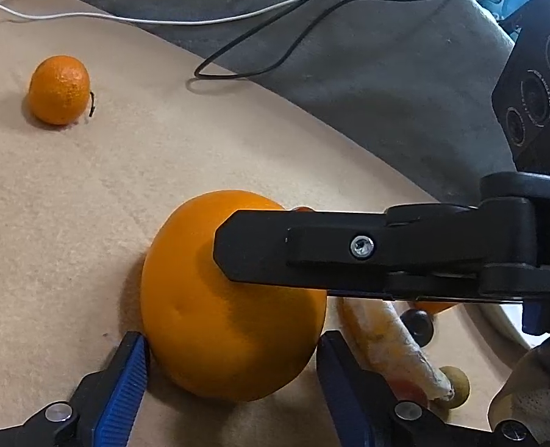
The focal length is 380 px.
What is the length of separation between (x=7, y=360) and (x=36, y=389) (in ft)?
0.045

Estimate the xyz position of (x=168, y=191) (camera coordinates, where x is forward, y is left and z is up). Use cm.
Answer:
(18.2, 5.3, 1.6)

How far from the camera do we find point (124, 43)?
249mm

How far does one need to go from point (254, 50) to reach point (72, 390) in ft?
0.970

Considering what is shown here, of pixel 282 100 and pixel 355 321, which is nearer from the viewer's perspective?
pixel 355 321

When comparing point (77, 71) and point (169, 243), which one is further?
point (77, 71)

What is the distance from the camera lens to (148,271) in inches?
4.40

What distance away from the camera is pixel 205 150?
0.717 ft

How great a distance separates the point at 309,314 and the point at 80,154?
0.132 meters

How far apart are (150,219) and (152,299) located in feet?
0.212

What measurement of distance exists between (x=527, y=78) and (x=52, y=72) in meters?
0.210

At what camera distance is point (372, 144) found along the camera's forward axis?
1.193 feet

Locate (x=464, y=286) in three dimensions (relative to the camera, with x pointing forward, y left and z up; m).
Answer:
(0.074, -0.042, -0.013)

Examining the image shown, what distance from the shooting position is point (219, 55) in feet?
1.000

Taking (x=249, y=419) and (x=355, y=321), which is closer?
(x=249, y=419)

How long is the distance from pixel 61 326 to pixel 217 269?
61 mm

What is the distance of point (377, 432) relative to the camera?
7.1 centimetres

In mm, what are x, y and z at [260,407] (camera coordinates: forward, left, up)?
(135, 4, -72)

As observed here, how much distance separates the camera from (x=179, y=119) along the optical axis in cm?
22.4

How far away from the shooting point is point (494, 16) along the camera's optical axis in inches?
19.24

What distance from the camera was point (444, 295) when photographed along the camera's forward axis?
7.6 cm

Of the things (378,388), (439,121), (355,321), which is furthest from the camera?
(439,121)

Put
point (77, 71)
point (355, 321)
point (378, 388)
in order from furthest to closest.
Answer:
point (355, 321) → point (77, 71) → point (378, 388)
